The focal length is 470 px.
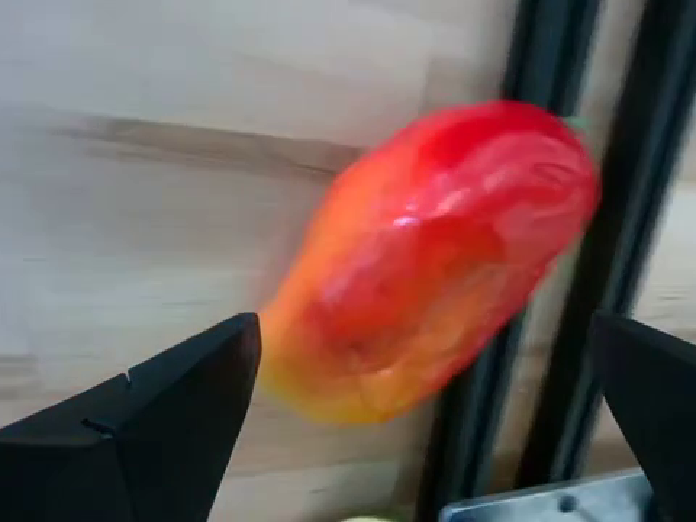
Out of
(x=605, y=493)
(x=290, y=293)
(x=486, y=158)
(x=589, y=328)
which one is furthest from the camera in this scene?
(x=605, y=493)

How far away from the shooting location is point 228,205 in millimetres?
157

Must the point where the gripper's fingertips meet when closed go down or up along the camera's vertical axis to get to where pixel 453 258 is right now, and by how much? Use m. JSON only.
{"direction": "up", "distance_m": 0.020}

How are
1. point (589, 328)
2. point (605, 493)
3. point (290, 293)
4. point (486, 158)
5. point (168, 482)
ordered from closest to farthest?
point (168, 482)
point (486, 158)
point (290, 293)
point (589, 328)
point (605, 493)

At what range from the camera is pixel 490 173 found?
12.5 cm

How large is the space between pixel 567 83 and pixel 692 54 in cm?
5.5

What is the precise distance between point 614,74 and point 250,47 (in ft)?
0.444

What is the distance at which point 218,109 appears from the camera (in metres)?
0.148

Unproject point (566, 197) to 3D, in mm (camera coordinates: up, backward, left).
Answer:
(19, -135, -64)

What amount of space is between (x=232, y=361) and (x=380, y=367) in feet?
0.184

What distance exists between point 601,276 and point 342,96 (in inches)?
4.98

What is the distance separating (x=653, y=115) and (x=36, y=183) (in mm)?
208

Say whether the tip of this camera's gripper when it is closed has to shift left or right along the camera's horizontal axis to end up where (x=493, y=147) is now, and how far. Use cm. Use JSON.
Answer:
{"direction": "right", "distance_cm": 2.1}

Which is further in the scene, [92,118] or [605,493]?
[605,493]

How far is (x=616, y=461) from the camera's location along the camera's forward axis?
0.767ft

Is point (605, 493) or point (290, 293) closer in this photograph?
point (290, 293)

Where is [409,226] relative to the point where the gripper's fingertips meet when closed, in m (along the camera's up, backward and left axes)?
(0.028, -0.015, 0.003)

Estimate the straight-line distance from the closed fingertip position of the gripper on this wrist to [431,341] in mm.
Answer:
30

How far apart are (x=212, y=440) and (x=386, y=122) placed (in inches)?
4.53

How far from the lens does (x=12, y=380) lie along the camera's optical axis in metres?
0.157

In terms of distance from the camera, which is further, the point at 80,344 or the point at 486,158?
the point at 80,344

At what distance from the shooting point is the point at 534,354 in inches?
8.10

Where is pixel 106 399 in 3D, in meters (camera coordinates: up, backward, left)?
(-0.020, -0.070, 0.034)

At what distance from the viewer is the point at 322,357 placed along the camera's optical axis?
0.451ft

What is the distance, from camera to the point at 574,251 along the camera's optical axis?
194mm

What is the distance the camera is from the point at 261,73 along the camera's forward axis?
0.148m

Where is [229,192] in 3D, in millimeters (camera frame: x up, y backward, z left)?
(22, -156, 37)
